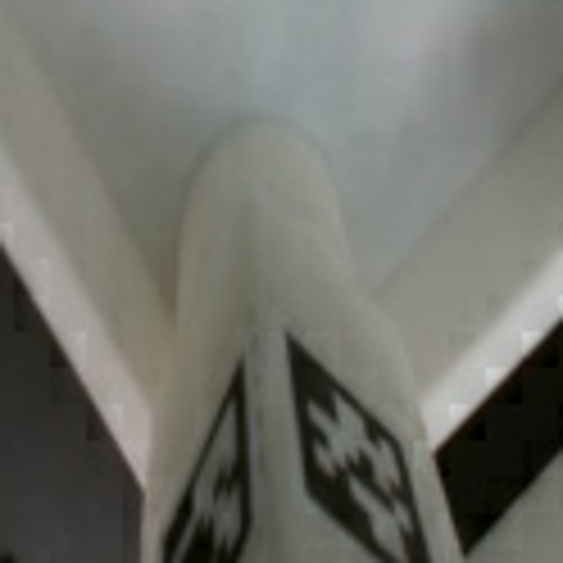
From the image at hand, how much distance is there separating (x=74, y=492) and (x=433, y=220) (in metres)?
0.085

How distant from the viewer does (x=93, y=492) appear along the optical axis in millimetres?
160

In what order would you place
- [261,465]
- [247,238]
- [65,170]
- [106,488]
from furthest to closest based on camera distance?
[106,488]
[65,170]
[247,238]
[261,465]

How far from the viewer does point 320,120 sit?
0.463 ft

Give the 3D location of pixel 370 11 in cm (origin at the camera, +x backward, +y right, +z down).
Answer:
(-13.7, 1.7, -2.9)

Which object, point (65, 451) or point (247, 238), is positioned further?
point (65, 451)

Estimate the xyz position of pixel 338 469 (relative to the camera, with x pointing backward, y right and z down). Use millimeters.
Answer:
(-86, 7, 13)

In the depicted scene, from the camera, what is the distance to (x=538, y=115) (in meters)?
0.144

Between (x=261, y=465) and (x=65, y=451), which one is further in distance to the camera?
(x=65, y=451)

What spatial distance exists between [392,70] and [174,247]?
48 millimetres

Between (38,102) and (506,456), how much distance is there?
112 mm

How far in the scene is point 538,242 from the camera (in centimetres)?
12.8

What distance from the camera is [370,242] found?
0.489 feet

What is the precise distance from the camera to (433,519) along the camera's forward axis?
0.093 metres

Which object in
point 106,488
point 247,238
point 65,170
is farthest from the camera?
point 106,488

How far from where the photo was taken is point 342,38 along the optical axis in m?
0.137

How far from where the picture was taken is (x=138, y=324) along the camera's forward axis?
0.138 meters

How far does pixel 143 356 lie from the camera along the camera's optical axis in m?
0.132

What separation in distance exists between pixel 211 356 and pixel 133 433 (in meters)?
0.023

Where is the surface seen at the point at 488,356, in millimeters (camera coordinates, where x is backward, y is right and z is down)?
(-127, 36, 7)

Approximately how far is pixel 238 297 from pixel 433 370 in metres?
0.043
